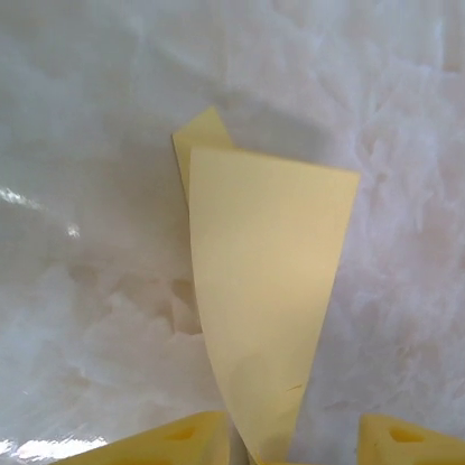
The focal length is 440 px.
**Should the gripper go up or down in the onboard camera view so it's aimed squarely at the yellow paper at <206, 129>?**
Needs to go up.

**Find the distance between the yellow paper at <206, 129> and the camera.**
The yellow paper at <206, 129> sits about 16 cm away.

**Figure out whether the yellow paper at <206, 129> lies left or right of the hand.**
Left, that's it.

